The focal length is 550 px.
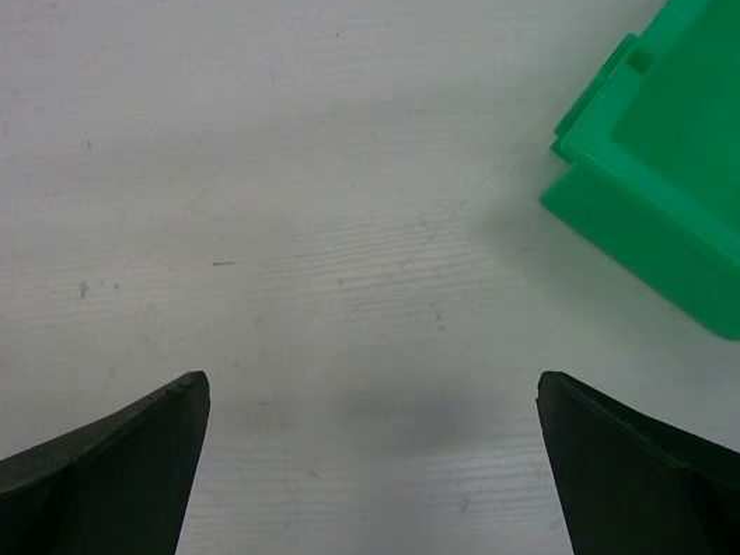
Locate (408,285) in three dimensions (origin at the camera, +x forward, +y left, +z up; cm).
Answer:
(23.3, -1.6, -0.3)

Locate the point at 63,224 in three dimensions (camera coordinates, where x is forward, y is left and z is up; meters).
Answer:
(0.242, 0.133, 0.023)

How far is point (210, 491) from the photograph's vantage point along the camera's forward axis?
227mm

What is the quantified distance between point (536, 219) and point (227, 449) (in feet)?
0.532

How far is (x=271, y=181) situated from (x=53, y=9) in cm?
12.7

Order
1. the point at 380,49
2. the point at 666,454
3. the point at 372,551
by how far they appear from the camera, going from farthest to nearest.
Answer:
the point at 380,49
the point at 372,551
the point at 666,454

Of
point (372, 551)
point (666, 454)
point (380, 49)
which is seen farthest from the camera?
point (380, 49)

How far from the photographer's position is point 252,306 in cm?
23.5

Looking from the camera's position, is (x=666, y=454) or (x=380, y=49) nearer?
(x=666, y=454)

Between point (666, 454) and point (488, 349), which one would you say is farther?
point (488, 349)

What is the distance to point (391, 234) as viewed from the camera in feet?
0.774

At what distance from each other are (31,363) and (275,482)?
0.383 ft

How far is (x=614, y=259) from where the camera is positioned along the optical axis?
23.1 cm

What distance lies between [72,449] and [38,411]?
17.0cm

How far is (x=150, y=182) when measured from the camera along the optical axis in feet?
0.795

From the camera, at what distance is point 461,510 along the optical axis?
0.727ft

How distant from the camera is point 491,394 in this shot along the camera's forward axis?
0.227 meters

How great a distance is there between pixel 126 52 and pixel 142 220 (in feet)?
0.249

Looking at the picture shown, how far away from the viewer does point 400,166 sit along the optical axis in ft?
0.785

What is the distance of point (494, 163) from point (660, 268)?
0.079m

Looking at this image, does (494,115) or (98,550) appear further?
(494,115)

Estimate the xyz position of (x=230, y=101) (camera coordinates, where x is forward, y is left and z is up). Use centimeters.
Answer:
(24.5, 6.1, 7.6)

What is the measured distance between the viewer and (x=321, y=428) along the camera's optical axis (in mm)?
228
